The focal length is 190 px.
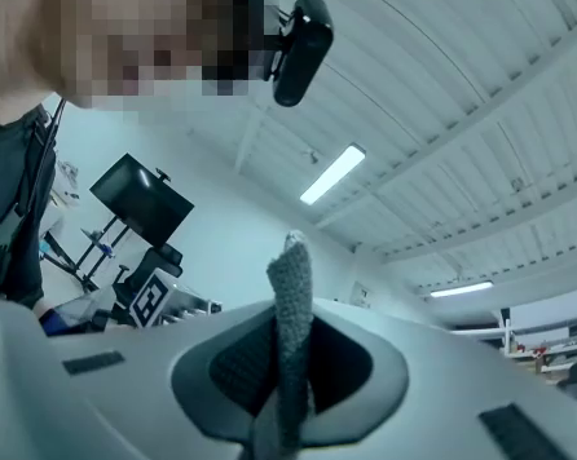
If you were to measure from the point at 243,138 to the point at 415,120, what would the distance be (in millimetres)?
2163

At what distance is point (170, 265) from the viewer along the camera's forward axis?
2353mm

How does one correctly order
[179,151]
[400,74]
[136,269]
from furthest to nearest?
[179,151] > [136,269] > [400,74]

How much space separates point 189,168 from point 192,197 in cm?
51.2

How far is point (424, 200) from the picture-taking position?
2213mm

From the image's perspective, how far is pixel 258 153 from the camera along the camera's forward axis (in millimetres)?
2899

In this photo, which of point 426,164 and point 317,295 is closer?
point 426,164

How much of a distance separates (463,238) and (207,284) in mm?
3715

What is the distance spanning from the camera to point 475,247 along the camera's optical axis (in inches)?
95.29

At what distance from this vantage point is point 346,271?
139.63 inches

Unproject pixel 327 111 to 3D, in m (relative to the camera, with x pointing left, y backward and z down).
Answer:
(-0.437, -1.878, -1.307)

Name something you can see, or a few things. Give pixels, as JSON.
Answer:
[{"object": "grey cloth", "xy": [293, 284]}]

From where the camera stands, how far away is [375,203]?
2.679 m

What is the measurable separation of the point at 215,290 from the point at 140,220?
1350 mm

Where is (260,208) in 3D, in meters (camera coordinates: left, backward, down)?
(0.471, -3.247, -0.354)

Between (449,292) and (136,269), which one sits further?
(449,292)

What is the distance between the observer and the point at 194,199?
9.262ft

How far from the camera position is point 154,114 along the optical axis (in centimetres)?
278.6
